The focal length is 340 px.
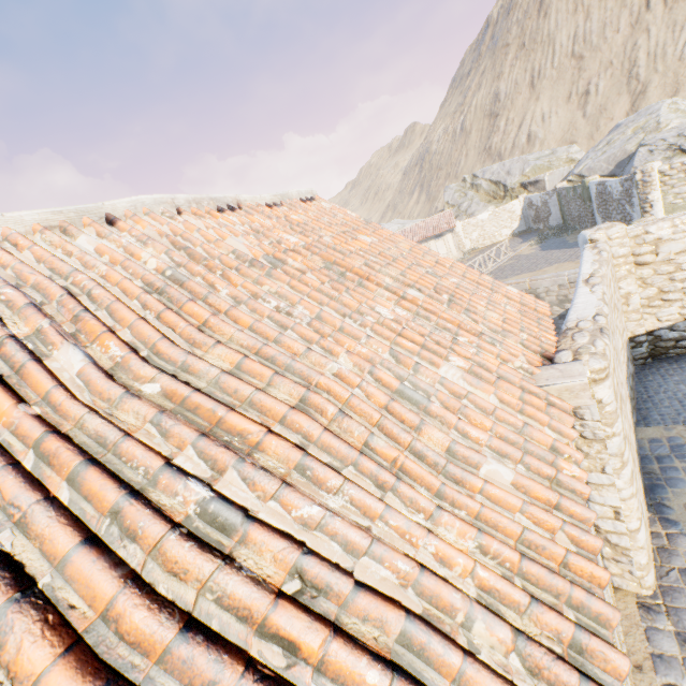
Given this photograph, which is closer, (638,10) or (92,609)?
(92,609)

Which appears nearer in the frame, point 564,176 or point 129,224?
point 129,224

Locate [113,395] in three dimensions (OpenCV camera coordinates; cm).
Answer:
(-108, 25, 162)

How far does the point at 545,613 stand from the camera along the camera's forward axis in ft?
4.71

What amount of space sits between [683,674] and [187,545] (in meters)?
5.03

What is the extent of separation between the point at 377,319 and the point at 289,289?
84 cm

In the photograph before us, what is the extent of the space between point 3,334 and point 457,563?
238 centimetres

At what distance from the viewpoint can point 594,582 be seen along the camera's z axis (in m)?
1.67

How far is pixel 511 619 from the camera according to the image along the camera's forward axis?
1.42m

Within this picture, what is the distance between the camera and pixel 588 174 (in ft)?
80.9

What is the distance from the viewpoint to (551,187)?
101ft

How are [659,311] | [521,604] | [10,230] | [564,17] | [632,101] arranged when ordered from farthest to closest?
[564,17] > [632,101] > [659,311] > [10,230] > [521,604]

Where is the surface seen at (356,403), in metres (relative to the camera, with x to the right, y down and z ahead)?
(0.08, 0.37, 2.10)

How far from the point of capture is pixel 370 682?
1.09 m

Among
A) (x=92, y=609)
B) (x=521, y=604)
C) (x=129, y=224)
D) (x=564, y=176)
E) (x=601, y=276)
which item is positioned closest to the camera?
(x=92, y=609)

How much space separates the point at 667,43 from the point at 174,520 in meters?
64.8

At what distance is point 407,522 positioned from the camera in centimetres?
156

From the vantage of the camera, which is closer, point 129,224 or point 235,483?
point 235,483

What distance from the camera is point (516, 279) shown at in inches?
699

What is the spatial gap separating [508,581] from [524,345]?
274 cm

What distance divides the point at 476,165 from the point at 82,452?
70.2m

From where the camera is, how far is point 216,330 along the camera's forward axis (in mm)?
2274

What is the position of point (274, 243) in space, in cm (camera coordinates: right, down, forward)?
(-74, -108, 371)
